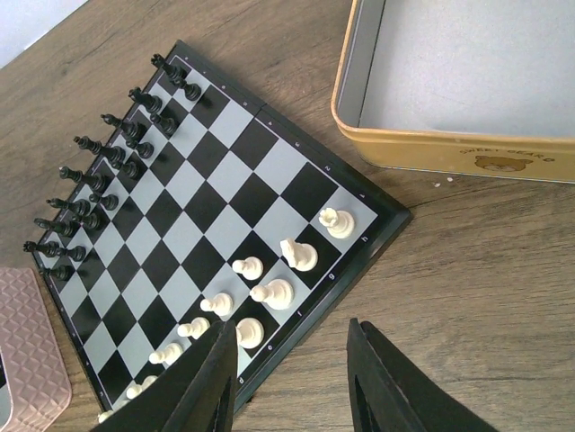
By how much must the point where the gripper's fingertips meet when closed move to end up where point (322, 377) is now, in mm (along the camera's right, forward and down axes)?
(22, 135, 72)

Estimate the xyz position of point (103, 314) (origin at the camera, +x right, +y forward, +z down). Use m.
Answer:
(-0.162, 0.310, 0.088)

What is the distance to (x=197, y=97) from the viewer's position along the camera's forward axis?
0.31m

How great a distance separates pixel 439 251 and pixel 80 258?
317mm

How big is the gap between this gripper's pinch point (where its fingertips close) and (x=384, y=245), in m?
0.14

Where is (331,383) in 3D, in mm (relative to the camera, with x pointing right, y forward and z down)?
(29, 226, 109)

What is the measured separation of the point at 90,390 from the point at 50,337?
0.242 feet

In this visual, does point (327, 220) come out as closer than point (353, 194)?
Yes

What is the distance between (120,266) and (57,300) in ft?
0.31

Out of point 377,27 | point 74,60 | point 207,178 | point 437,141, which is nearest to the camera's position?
point 437,141

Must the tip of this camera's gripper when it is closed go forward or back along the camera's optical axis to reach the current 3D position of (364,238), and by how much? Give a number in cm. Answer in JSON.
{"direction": "forward", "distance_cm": 12.3}

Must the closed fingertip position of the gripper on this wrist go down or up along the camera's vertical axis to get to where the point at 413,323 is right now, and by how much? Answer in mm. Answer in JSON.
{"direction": "down", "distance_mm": 31}

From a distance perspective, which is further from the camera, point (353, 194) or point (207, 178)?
point (207, 178)

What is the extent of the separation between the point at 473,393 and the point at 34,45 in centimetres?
67.9

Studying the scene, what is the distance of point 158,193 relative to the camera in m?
0.31

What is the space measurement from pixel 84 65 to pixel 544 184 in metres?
0.50

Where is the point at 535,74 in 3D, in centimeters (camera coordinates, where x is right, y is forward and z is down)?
(14.8, 20.6, -8.4)

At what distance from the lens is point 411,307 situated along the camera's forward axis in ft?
0.70

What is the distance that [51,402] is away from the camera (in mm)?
322

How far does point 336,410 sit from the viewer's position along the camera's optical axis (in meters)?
0.22

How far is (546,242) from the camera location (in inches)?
7.47

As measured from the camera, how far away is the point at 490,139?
0.16 metres

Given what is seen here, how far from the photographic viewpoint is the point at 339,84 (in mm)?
203

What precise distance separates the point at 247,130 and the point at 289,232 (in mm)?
93

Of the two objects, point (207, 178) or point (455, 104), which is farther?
point (207, 178)

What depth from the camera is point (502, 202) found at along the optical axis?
0.20 m

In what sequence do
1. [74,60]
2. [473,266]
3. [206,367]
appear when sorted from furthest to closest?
[74,60] > [473,266] > [206,367]
